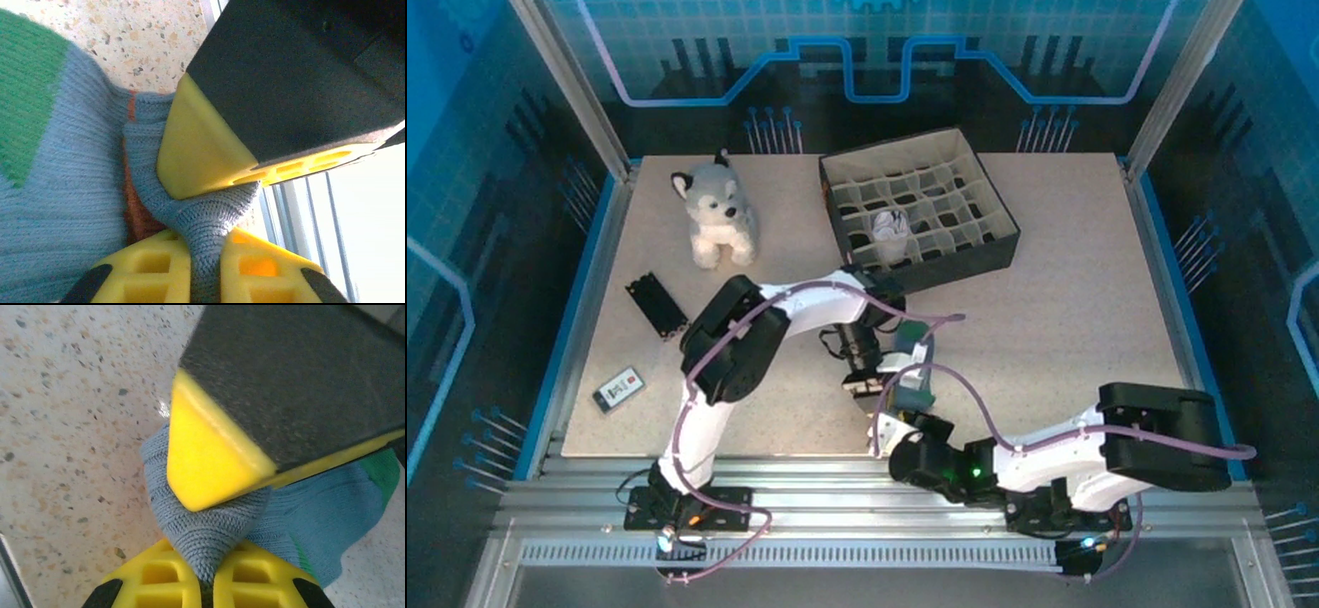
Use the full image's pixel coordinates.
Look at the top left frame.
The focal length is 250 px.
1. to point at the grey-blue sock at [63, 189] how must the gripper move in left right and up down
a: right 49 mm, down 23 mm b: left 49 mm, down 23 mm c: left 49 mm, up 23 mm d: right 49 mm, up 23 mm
c: left 49 mm, up 23 mm
